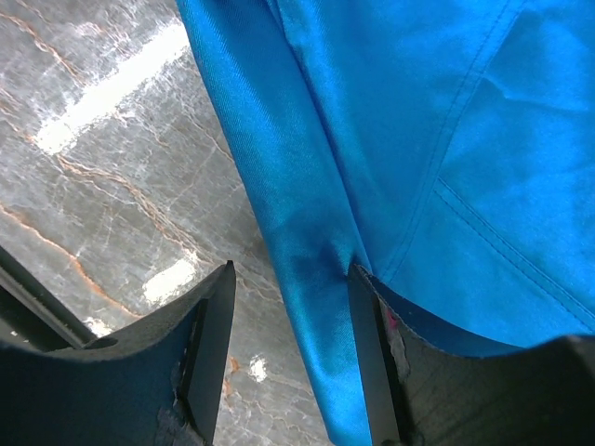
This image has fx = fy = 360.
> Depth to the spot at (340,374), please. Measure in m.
It's 0.164 m away.
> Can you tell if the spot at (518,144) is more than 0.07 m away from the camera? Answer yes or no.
Yes
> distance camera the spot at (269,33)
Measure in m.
About 0.127 m from the camera.
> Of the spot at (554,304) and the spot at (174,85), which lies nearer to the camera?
The nearer one is the spot at (174,85).
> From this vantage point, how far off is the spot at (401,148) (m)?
I'd estimate 0.147 m.
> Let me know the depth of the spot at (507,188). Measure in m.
Looks like 0.164 m.
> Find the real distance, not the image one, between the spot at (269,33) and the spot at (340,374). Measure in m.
About 0.143 m apart.
